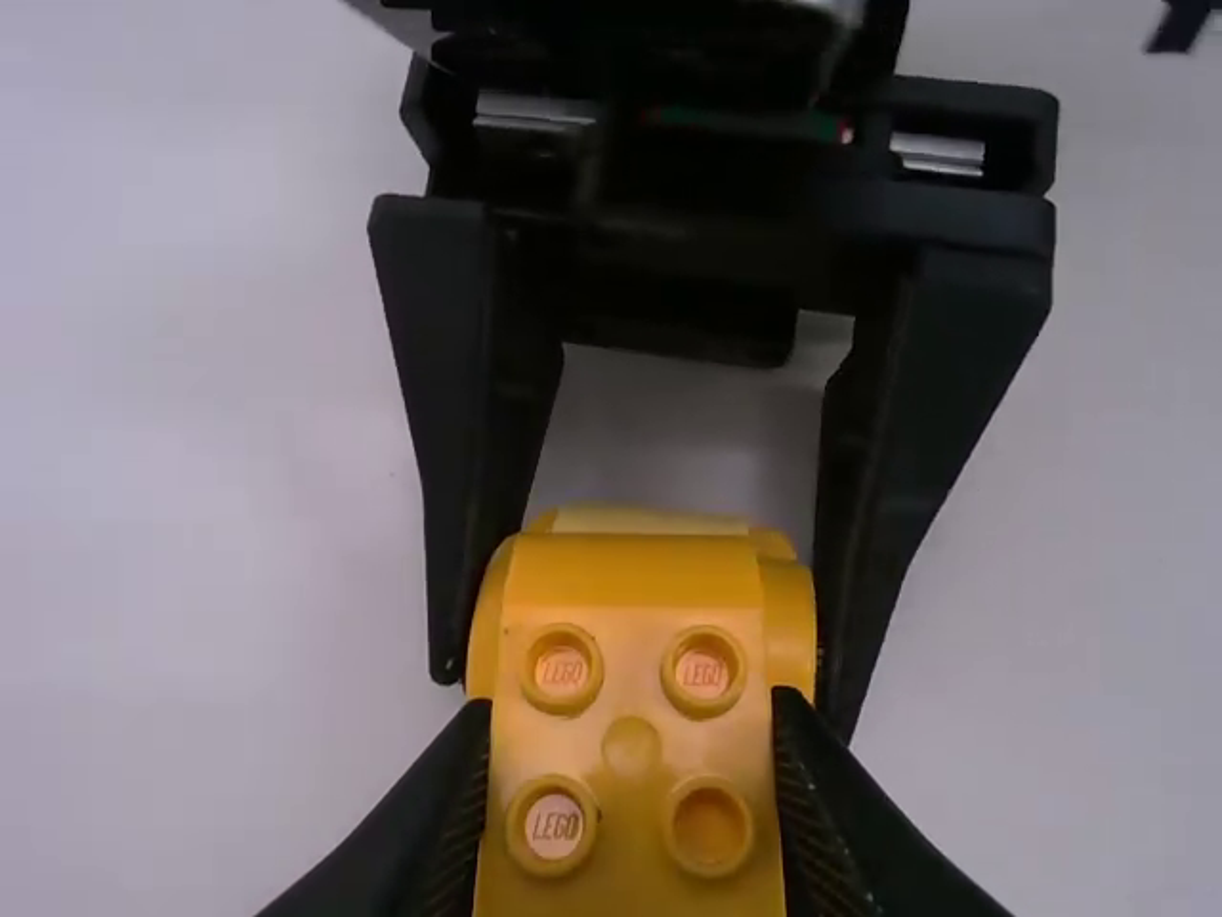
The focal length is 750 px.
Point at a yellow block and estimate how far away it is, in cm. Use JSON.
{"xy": [634, 635], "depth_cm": 8.9}
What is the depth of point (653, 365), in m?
0.174
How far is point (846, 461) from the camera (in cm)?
11.7
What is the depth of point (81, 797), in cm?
13.8
